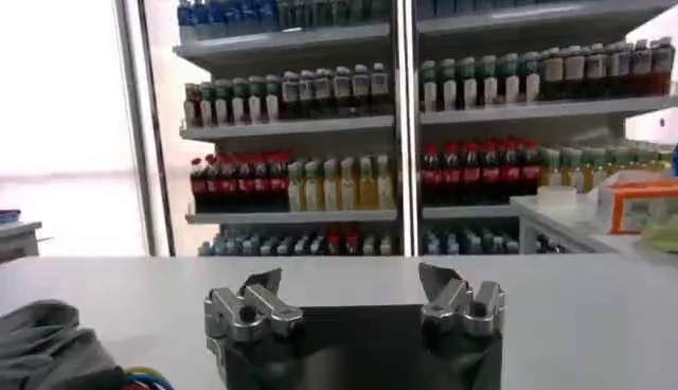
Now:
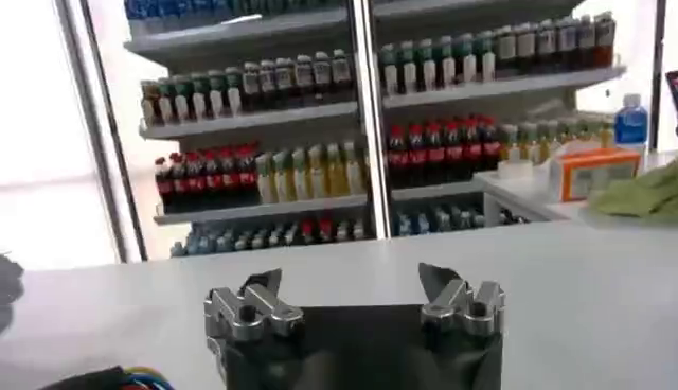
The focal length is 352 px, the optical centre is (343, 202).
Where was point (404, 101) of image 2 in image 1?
[441, 118]
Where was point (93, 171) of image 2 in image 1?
[133, 167]
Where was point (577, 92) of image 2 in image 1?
[627, 120]
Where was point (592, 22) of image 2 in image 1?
[649, 48]
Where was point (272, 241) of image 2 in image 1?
[298, 249]
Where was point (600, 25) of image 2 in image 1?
[657, 51]
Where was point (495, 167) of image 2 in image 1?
[534, 192]
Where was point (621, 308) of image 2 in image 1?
out of view
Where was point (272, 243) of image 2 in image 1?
[297, 251]
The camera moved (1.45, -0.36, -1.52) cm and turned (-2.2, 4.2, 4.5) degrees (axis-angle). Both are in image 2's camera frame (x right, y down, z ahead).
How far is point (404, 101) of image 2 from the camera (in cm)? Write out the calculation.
Match in image 1: (441, 118)
Lens distortion: small
With the camera's turn undone = (441, 118) rotated by (2.2, -4.2, -4.5) degrees = (407, 99)
Parallax in x = 407 − 404 = 3 px, too small to triangulate
Estimated depth ≈ 134.0 cm
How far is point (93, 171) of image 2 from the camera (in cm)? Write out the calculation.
Match in image 1: (133, 167)
Lens distortion: small
With the camera's turn undone = (133, 167) rotated by (2.2, -4.2, -4.5) degrees = (93, 170)
Parallax in y = 170 − 171 = -1 px, too small to triangulate
Estimated depth ≈ 211.5 cm
